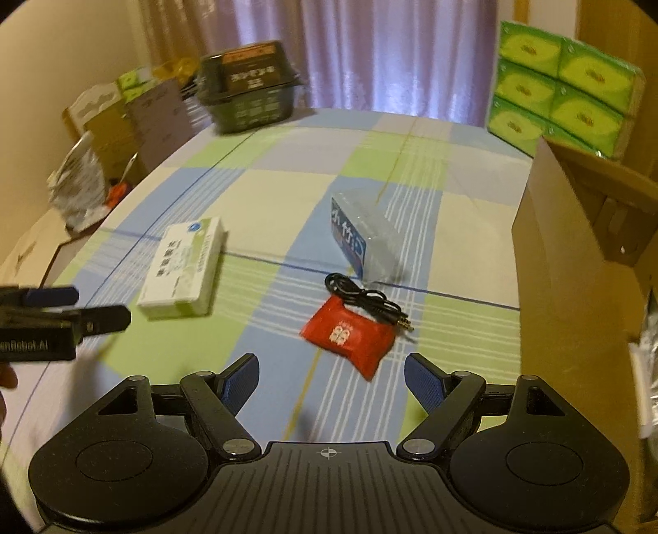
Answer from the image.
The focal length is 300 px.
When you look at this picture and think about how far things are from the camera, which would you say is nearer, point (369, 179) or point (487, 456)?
point (487, 456)
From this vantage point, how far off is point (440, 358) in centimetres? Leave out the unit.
23.1
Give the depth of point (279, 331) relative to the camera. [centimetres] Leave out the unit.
25.9
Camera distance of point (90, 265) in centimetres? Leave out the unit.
33.9
